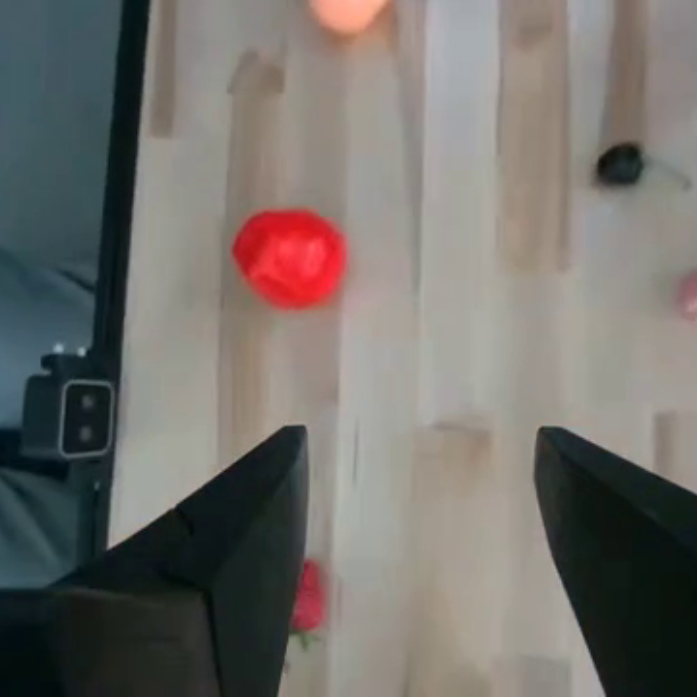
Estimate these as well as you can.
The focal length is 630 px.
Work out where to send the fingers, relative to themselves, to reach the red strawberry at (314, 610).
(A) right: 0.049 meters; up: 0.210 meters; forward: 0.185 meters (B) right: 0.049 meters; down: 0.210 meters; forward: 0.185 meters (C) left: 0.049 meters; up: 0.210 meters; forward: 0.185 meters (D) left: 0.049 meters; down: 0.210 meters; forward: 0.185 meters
D

